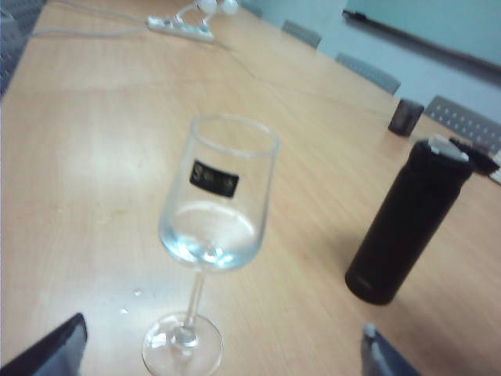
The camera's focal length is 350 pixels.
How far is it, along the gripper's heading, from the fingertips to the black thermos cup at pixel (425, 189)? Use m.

The black thermos cup at pixel (425, 189): 0.252 metres.

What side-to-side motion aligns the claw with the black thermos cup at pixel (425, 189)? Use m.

Maybe 0.176 metres to the right.

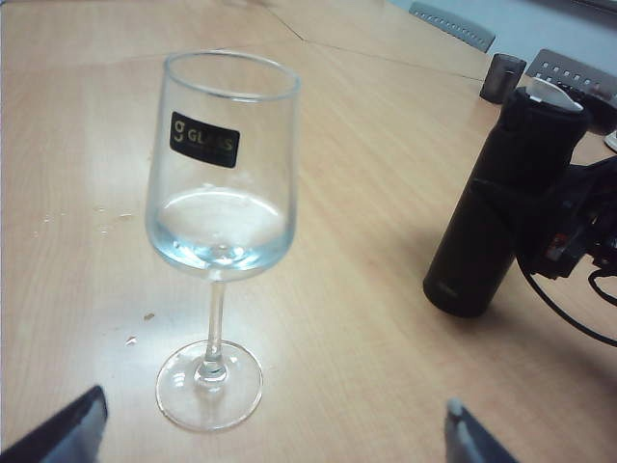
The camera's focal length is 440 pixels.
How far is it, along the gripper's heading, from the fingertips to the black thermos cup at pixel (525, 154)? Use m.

The black thermos cup at pixel (525, 154): 0.247 metres.

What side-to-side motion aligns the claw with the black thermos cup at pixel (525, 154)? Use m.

Maybe 0.160 metres to the right.

